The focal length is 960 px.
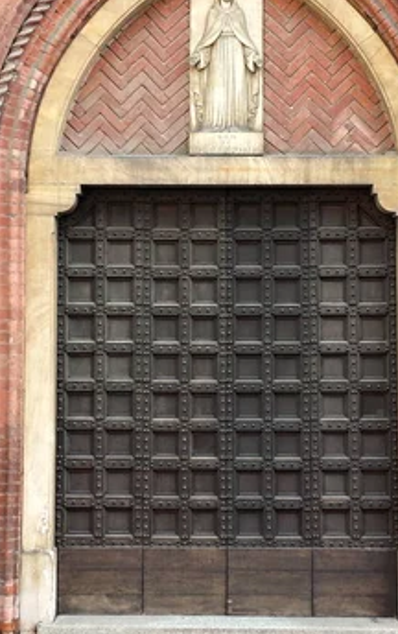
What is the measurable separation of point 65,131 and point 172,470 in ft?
8.59

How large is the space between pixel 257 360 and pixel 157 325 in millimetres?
779

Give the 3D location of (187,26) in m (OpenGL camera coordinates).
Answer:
(-0.09, 2.18, -7.12)

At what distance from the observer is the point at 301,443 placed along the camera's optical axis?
7090 mm

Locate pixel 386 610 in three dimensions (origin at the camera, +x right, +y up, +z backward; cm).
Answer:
(134, -209, -701)

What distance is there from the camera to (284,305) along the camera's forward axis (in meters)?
7.10

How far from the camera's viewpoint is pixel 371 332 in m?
7.08

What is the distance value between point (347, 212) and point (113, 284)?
182 centimetres

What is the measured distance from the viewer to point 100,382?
7.12 metres

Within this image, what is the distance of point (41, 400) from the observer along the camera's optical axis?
6973 mm

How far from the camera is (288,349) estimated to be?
709cm

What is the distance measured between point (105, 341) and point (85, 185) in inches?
45.6

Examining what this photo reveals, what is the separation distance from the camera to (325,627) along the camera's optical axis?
6.79 m

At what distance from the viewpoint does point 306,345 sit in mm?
7072

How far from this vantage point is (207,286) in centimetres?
714

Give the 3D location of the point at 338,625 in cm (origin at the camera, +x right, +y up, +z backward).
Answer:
(97, -214, -682)

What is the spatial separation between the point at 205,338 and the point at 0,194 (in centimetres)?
180

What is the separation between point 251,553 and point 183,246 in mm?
2291
